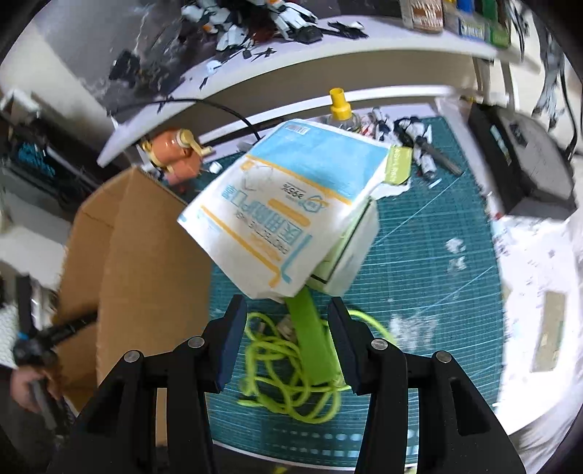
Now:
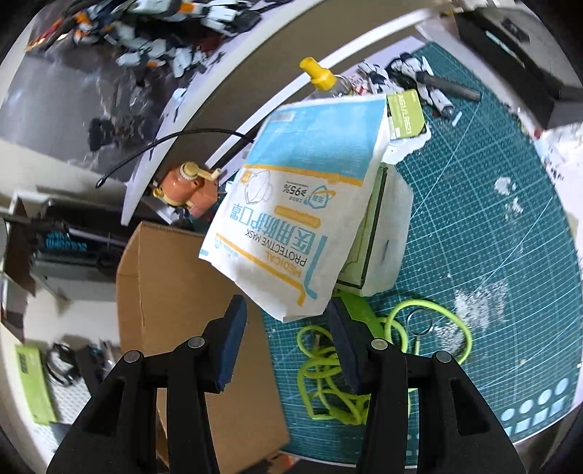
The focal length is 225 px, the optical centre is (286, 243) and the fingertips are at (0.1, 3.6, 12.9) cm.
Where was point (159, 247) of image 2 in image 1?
[147, 195]
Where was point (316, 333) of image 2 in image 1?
[261, 321]
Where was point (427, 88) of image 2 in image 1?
[422, 151]
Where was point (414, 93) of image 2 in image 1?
[409, 151]
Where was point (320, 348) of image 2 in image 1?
[264, 335]
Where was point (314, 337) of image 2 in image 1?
[259, 325]
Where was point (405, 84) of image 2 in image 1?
[404, 141]
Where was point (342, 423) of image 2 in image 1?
[269, 412]
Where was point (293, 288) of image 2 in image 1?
[269, 269]
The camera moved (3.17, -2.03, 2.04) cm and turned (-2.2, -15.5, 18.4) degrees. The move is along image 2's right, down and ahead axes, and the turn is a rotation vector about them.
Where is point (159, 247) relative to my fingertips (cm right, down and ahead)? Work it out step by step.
Match in image 1: (147, 195)
Lens distortion: too large to triangulate
Estimated depth ≈ 18.6 cm
Right of the camera ≈ -11.9 cm
Down from the camera ≈ 0.3 cm
From the fingertips = (right, down, depth) - fingertips = (-11.9, 0.3, 18.6) - (0.1, 3.6, 12.9) = (-12.0, -3.3, 5.7) cm
If I closed now, would that point be between the fingertips? no
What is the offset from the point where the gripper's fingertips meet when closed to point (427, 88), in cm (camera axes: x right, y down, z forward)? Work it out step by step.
Match in image 1: (422, 151)
Lens distortion: too large to triangulate
Estimated depth ≈ 15.3 cm
Right of the camera ≈ 14.5 cm
Down from the camera ≈ -15.9 cm
From the fingertips = (right, down, depth) - fingertips = (14.5, -15.9, 15.3) - (0.1, 3.6, 12.9) = (14.4, -19.5, 2.4) cm
If I closed now, would that point be between the fingertips? no
